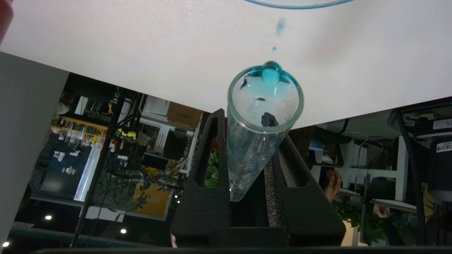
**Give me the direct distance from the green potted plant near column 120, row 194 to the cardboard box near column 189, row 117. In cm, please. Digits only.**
137.3

